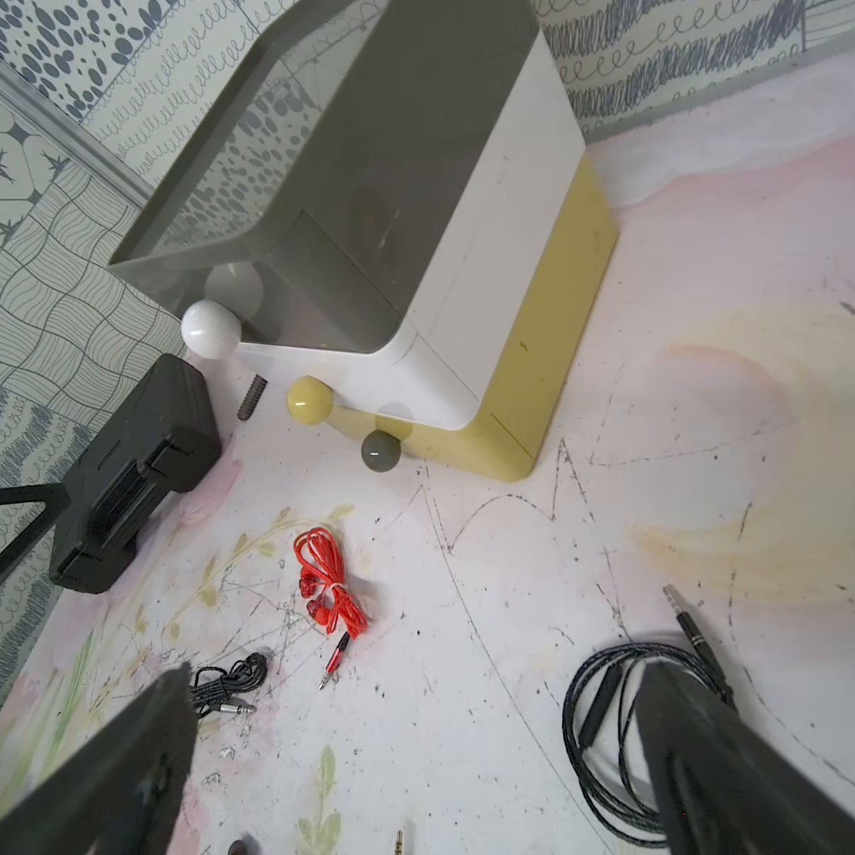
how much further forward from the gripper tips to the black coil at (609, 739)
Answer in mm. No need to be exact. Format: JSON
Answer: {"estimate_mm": 75}
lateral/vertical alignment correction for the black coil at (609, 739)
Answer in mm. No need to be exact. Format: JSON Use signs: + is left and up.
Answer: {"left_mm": -90, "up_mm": -136}
